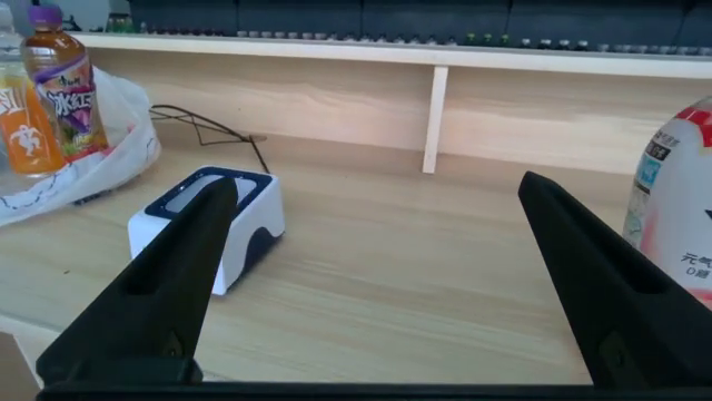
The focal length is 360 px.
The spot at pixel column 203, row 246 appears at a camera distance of 9.2 cm.
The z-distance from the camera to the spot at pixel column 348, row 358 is 23.6 cm.
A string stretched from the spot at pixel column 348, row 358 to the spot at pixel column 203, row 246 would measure 17.3 cm.
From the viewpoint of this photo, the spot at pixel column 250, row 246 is 32.4 cm away.
